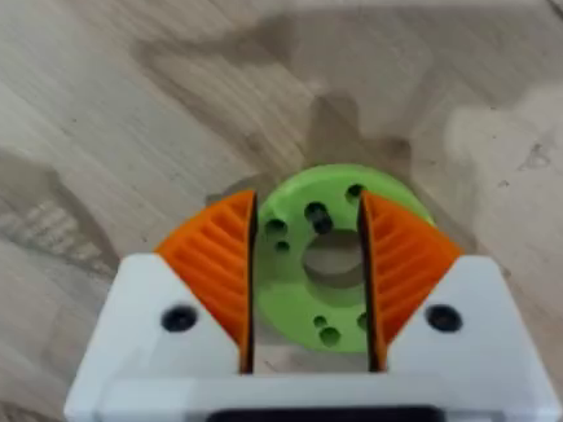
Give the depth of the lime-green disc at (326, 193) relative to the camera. 19.6 centimetres.
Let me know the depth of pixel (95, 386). 12.2 centimetres.
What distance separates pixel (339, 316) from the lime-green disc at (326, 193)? 5.5 centimetres.
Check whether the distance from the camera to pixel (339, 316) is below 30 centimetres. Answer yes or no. Yes.
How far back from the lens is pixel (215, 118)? 21.5 centimetres.
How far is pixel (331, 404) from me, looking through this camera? 10.6 centimetres.
